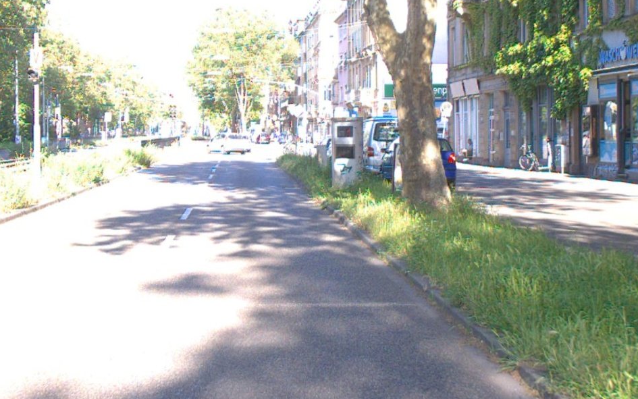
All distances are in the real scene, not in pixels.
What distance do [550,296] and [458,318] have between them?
1.17 m

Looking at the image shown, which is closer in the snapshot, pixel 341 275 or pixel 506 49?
pixel 341 275

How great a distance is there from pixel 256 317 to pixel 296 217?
1162 centimetres

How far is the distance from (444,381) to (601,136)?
105ft

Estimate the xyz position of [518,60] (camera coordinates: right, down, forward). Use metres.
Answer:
(8.53, -5.68, 46.80)

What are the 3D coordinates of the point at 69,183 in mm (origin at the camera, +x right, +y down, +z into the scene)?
(-6396, -397, 27646)

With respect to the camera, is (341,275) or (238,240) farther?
(238,240)

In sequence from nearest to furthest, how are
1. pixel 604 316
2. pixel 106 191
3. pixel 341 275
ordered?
pixel 604 316 → pixel 341 275 → pixel 106 191

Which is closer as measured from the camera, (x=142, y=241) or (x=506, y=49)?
(x=142, y=241)

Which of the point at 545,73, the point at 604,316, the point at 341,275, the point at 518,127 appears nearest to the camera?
the point at 604,316

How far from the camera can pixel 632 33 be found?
34.4m

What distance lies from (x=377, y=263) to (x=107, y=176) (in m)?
18.8

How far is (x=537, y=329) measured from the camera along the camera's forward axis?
7.50 m

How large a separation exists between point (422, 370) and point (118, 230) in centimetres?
1071

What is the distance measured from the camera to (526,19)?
45625 millimetres

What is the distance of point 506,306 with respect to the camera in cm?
850

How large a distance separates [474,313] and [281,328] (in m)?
1.58

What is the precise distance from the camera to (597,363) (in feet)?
20.9

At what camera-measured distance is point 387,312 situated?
9824 mm

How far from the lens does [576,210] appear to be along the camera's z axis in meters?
23.1

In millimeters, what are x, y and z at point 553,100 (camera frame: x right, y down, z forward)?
(9283, -3774, 43650)

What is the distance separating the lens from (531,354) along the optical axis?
289 inches

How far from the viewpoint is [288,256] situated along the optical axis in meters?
14.0
